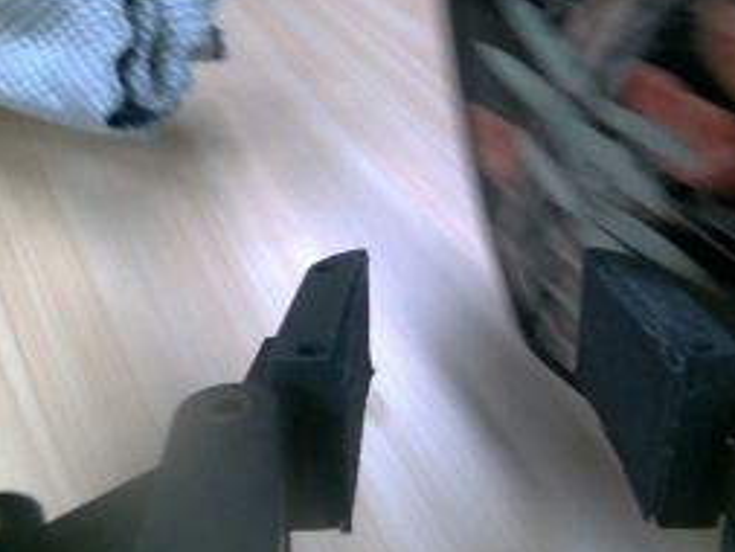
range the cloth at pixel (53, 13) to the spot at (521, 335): 13.5cm
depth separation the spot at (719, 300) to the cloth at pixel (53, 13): 7.3cm
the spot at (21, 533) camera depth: 5.9cm
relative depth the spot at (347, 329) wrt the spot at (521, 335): -6.8cm
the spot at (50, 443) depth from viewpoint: 14.9cm
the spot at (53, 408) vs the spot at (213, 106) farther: the spot at (213, 106)
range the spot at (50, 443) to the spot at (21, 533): 10.0cm
